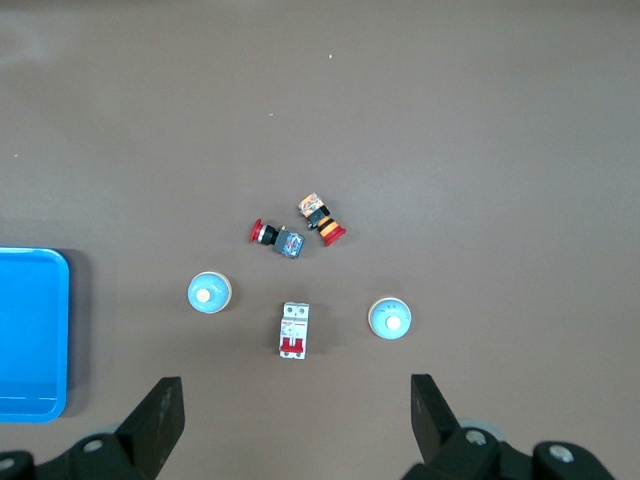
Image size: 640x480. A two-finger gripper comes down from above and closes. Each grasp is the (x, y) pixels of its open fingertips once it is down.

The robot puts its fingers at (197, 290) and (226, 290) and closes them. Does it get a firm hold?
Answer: No

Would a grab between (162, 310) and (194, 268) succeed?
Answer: No

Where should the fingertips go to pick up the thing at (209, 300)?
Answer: [[199, 266], [223, 315]]

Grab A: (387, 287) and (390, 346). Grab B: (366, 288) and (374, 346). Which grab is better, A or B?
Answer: A

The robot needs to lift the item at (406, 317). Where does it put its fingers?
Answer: [[367, 332], [409, 300]]

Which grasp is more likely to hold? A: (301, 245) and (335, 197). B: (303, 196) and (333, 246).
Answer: B

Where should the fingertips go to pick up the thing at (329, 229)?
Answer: [[306, 231], [335, 208]]

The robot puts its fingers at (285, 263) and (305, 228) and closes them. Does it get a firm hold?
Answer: Yes

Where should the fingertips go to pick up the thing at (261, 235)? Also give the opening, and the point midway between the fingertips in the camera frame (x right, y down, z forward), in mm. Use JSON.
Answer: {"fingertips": [[272, 254], [285, 221]], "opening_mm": 55, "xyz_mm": [-66, -6, 591]}

